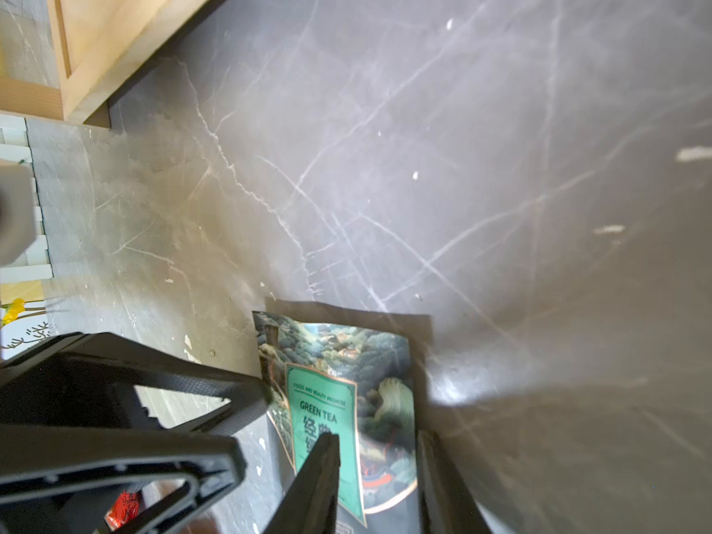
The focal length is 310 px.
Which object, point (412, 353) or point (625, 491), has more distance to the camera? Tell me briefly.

That would be point (412, 353).

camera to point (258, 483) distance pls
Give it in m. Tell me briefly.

Looks like 0.170 m.

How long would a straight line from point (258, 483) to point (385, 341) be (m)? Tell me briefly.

Estimated: 0.126 m.

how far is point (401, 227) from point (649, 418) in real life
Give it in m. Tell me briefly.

About 0.073 m.

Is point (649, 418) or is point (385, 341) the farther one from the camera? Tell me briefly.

I think point (385, 341).

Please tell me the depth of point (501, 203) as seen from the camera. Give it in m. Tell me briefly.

It's 0.079 m away.

